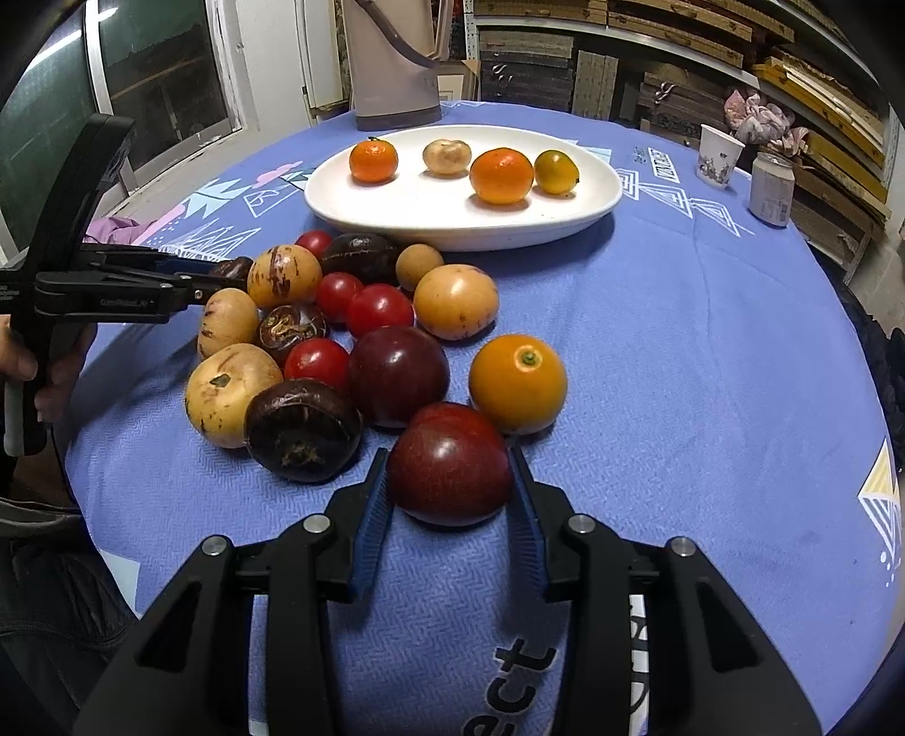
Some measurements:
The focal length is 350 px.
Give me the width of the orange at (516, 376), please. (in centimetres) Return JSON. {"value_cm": 3.5}
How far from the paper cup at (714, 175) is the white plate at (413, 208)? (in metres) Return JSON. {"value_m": 0.442}
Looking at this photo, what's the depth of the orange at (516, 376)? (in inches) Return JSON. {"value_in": 4.4}
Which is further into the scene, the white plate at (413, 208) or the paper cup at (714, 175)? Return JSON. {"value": "paper cup"}
